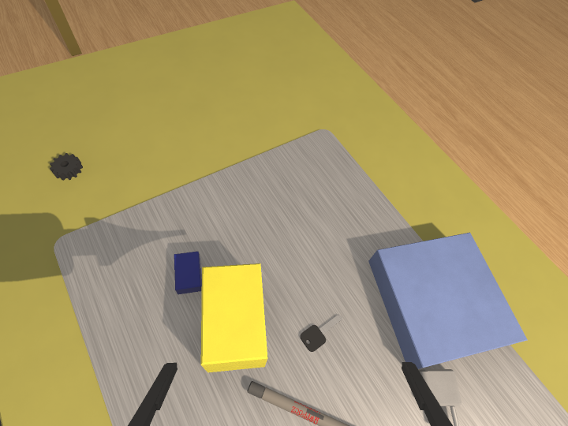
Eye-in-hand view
<question>How much must you move, and which ways, to put your fingers on the plug at 443,388, in cm? Number only. Use signs: + is right and up and forward.</question>
<answer>[+14.6, -12.9, +13.2]</answer>
<question>How much must you move, and which ways, to put your fingers on the pen at 292,405, in cm? Number only. Positive means right and up and forward.</question>
<answer>[+0.4, -13.3, +11.4]</answer>
<question>How much must you move, and which ways, to put your fingers on the gear at 66,166, in cm? Number only. Use signs: + is right and up and forward.</question>
<answer>[-26.5, +6.0, +27.3]</answer>
